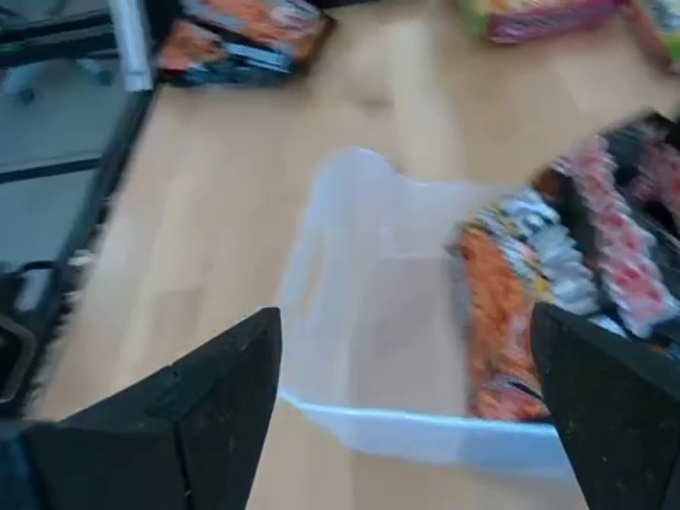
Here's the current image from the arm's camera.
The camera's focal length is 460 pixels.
At what distance from the camera does the spot at (485,101) appear? 369 millimetres
At what distance from the camera does the spot at (38,51) appear? 569 millimetres
At what distance from the camera does the spot at (208,199) appear? 360 millimetres
At what distance from the camera does the spot at (258,275) appear? 304 millimetres
At what distance from the camera does the spot at (211,320) appear? 290 millimetres
